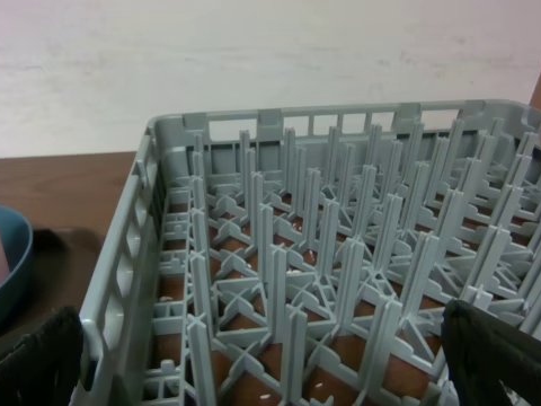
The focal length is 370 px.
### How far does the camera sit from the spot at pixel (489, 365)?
about 3.1 in

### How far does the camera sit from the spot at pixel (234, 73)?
about 21.3 in

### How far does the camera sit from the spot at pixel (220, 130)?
about 18.3 in

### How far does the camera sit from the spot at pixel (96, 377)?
about 6.8 in

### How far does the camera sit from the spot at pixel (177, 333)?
about 11.1 in

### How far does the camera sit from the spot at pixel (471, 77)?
about 23.2 in

